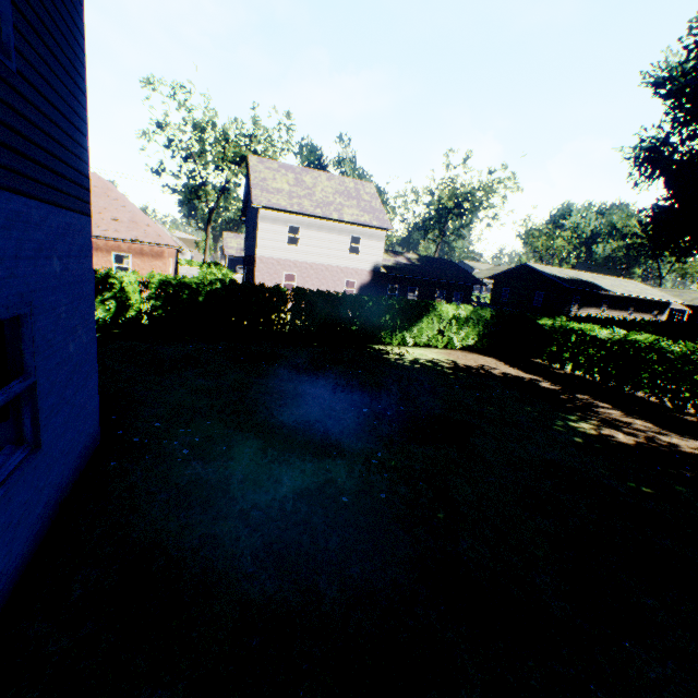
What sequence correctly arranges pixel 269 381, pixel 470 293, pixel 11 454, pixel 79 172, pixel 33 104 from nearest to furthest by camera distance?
pixel 33 104, pixel 11 454, pixel 79 172, pixel 269 381, pixel 470 293

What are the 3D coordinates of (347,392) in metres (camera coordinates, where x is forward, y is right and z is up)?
(9.56, -0.04, -1.18)

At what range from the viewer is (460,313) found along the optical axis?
16.8m

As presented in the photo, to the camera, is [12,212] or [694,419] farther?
[694,419]

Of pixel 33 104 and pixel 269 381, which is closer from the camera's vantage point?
pixel 33 104

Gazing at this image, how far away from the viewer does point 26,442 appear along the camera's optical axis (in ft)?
11.6

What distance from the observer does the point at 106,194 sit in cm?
2409

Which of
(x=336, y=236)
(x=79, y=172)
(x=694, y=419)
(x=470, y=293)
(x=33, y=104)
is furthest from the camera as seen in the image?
(x=470, y=293)

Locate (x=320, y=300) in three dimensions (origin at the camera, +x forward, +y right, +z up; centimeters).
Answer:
(1466, -121, 204)

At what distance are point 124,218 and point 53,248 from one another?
78.7 ft

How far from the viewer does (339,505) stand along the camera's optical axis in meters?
4.89

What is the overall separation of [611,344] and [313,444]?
12.6 meters

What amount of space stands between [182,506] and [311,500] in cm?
168

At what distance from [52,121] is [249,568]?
5176 mm

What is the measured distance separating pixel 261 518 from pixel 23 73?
5124 millimetres

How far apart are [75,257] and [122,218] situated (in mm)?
23319

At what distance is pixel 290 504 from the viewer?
4809mm

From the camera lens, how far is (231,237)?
7019 centimetres

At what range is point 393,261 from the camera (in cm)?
3153

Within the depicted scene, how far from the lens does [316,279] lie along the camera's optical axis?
27625 mm

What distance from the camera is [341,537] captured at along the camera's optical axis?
13.9 ft

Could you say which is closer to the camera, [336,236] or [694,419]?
[694,419]

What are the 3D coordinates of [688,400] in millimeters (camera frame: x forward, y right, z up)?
(11016, 10723, -1635)
